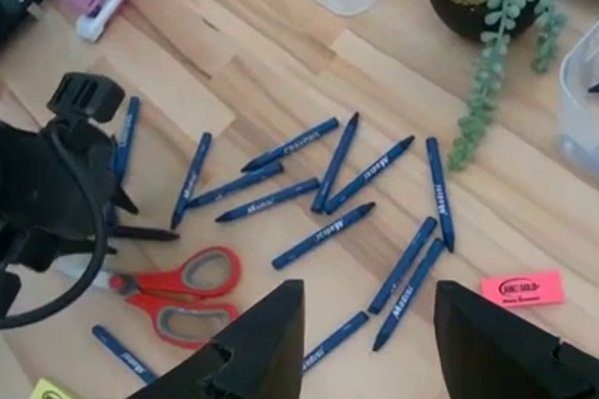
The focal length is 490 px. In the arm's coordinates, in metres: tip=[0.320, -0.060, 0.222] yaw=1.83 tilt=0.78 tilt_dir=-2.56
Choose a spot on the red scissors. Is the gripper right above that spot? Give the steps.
Red scissors: pixel (170, 294)
Going straight down, the gripper lands at: (447, 368)
Error right in the picture ≈ -0.203 m
Error up in the picture ≈ 0.056 m
Picture right, in the arm's axes = (cos(yaw), sin(yaw)) = (cos(1.83), sin(1.83)) = (-0.256, 0.967)
Picture up, in the arm's axes = (-sin(yaw), cos(yaw)) = (-0.967, -0.256)
Move = error right × picture right + error up × picture up = -0.203 × (-0.256, 0.967) + 0.056 × (-0.967, -0.256) = (-0.002, -0.211) m
Target = tip + move = (0.320, -0.060) + (-0.002, -0.211) = (0.318, -0.271) m
Length of the move = √((-0.002)² + (-0.211)²) = 0.211 m
Lined up (within 0.02 m)? 0.211 ≥ 0.02, so no
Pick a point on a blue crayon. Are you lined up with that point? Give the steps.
Blue crayon: pixel (360, 211)
Going straight down, the gripper lands at: (447, 368)
Error right in the picture ≈ -0.053 m
Error up in the picture ≈ 0.110 m
Picture right, in the arm's axes = (cos(yaw), sin(yaw)) = (cos(1.83), sin(1.83)) = (-0.256, 0.967)
Picture up, in the arm's axes = (-sin(yaw), cos(yaw)) = (-0.967, -0.256)
Move = error right × picture right + error up × picture up = -0.053 × (-0.256, 0.967) + 0.110 × (-0.967, -0.256) = (-0.093, -0.079) m
Target = tip + move = (0.320, -0.060) + (-0.093, -0.079) = (0.227, -0.139) m
Length of the move = √((-0.093)² + (-0.079)²) = 0.122 m
Lined up (within 0.02 m)? 0.122 ≥ 0.02, so no
